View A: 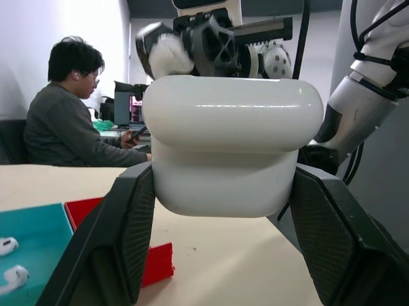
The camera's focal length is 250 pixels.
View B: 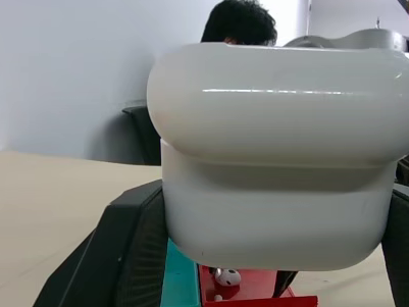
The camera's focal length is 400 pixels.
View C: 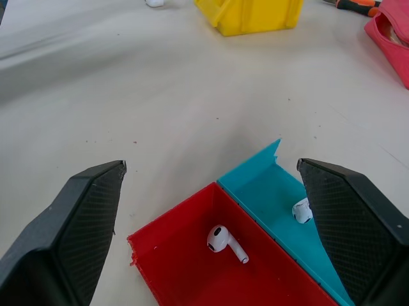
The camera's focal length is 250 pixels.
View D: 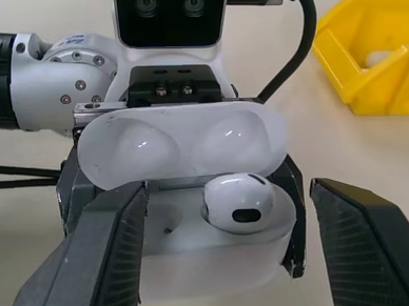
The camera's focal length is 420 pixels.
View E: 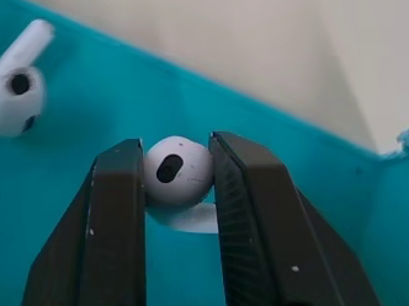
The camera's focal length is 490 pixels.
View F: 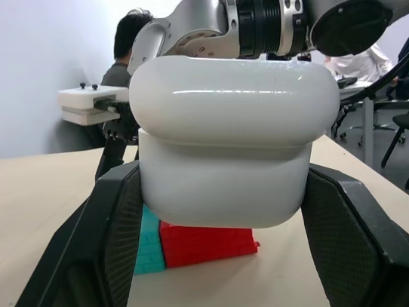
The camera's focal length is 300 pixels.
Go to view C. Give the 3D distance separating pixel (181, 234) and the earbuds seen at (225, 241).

~3.4 cm

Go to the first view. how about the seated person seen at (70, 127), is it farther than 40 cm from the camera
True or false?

true

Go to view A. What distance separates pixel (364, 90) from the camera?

Around 30.3 cm.

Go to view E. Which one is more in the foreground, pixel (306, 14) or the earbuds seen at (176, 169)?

It's the earbuds seen at (176, 169).

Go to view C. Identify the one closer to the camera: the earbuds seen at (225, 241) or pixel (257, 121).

Closer: the earbuds seen at (225, 241)

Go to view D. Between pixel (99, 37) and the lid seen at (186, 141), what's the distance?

Close to 15.4 cm.

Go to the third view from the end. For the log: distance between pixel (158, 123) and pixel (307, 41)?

Estimated: 11.3 cm.

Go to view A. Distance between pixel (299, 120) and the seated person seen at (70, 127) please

Somewhere around 102.4 cm.

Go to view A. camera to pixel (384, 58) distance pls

Maybe 28.6 cm.

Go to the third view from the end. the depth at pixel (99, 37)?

That's 24.0 cm.

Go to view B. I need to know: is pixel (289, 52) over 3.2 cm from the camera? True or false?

true

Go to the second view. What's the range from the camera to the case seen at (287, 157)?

Around 7.5 cm.

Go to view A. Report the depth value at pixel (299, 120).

Estimated at 7.3 cm.

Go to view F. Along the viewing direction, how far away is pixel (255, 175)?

It's roughly 8.3 cm from the lens.

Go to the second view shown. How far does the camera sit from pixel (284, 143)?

About 7.3 cm from the camera.

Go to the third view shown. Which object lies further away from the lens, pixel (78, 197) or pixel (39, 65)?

Pixel (39, 65).

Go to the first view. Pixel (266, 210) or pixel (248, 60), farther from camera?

Pixel (248, 60) lies farther out.

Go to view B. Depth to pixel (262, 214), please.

Its depth is about 8.4 cm.

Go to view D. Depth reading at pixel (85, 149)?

Roughly 10.6 cm from the viewpoint.

